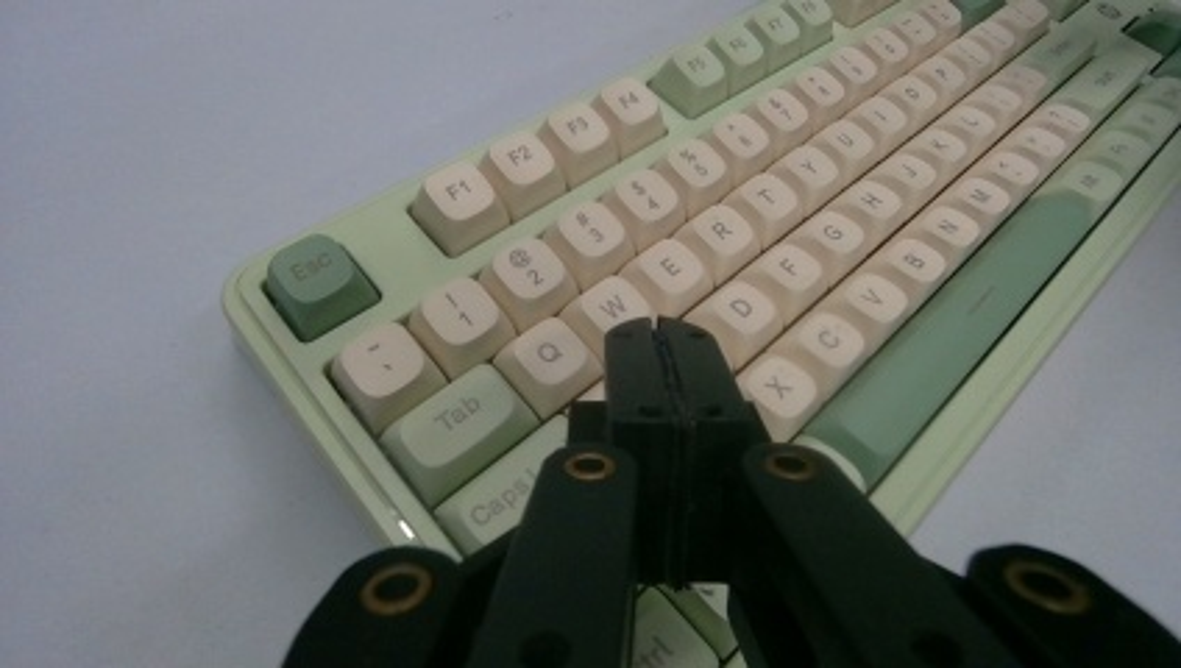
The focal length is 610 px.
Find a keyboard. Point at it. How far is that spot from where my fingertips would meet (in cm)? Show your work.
Where the fingertips would meet: at (642, 374), depth ~ 11.4 cm
Keyboard: at (862, 185), depth ~ 16.9 cm
Ahead = object depth - fingertip depth = 16.9 - 11.4 = 5.5 cm
Right of the fingertips ~ 6.6 cm
Down from the fingertips ~ -4.9 cm
Straight-line distance = sqrt(ahead**2 + right**2 + down**2) = sqrt(5.5**2 + 6.6**2 + (-4.9)**2) = 9.9 cm
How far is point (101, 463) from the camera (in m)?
0.14
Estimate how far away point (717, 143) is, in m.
0.17
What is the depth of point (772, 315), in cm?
14.1
